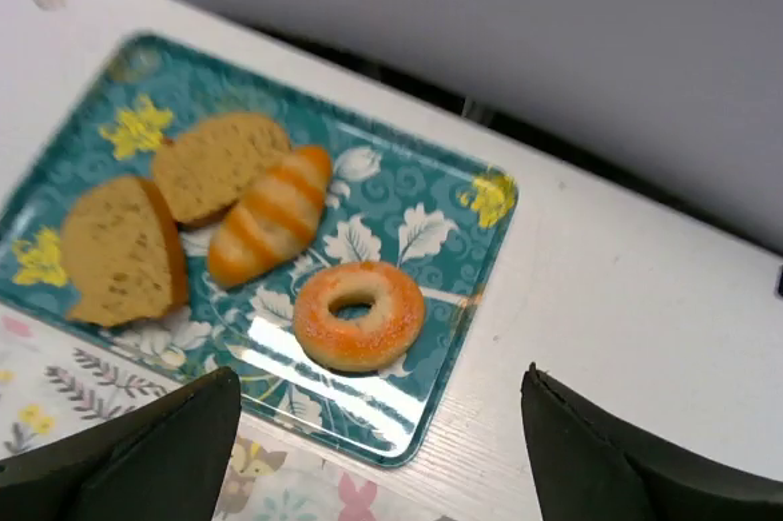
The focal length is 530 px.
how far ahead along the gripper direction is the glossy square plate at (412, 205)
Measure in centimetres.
25.4
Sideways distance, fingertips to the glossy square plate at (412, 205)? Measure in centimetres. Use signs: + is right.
1.2
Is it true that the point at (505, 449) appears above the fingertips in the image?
no
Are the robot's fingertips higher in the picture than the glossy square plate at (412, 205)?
no
